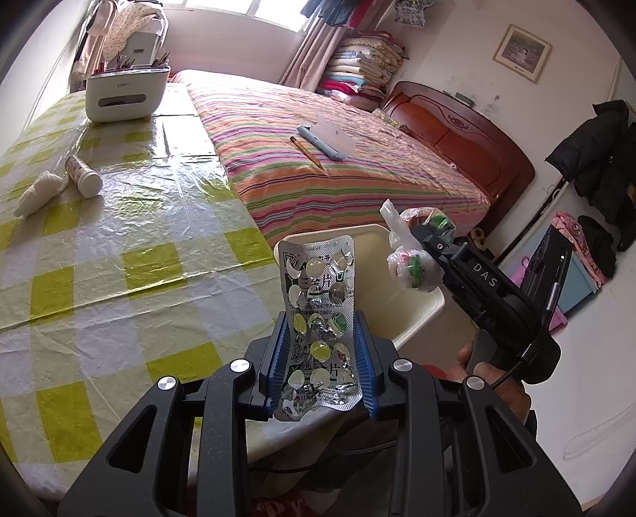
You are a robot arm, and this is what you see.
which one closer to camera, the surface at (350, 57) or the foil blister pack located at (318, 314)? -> foil blister pack located at (318, 314)
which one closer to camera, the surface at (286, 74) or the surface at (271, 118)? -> surface at (271, 118)
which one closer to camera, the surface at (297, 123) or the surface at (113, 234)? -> surface at (113, 234)
